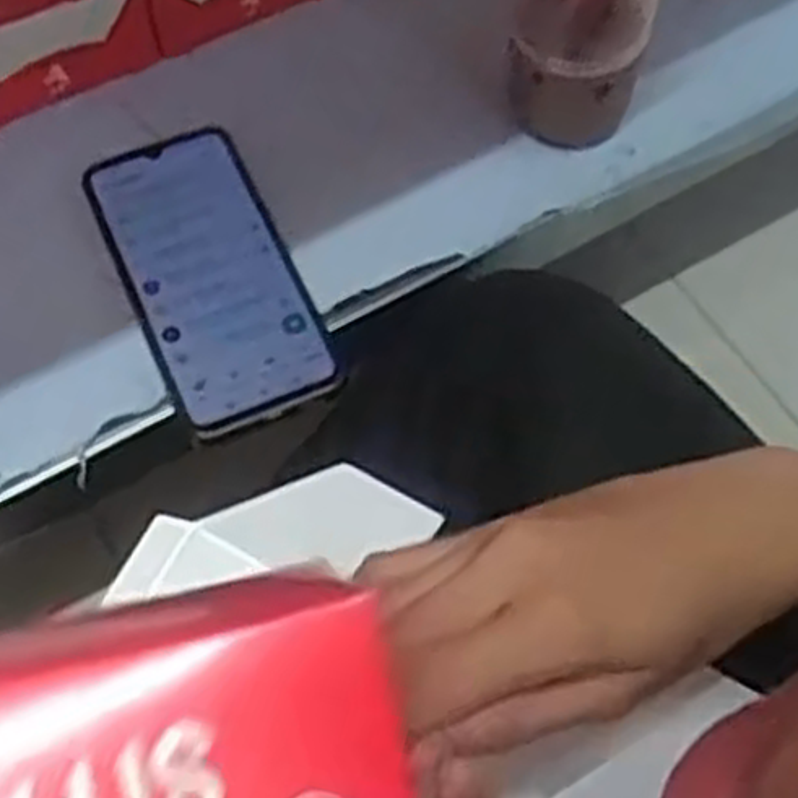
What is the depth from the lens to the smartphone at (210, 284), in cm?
60.8
